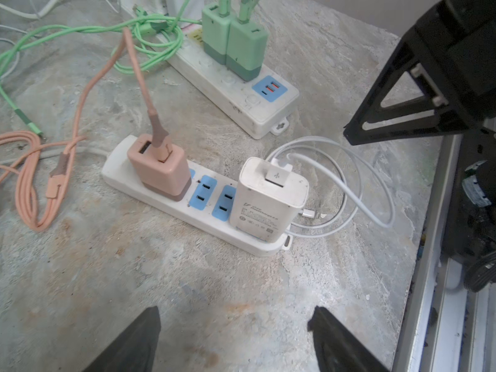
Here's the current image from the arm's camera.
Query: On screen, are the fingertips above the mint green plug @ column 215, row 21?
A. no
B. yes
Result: A.
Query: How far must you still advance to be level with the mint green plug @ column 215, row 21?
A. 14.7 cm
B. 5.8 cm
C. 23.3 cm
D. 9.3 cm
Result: C.
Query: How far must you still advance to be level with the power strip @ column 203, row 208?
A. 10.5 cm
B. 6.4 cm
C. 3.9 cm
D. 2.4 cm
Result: A.
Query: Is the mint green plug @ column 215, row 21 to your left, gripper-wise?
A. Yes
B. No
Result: A.
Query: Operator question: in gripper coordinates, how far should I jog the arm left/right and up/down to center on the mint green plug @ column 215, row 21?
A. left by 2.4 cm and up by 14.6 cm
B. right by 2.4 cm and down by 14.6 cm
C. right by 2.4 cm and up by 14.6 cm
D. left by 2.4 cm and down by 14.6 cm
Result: A.
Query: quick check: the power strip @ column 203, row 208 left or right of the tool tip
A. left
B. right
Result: A.
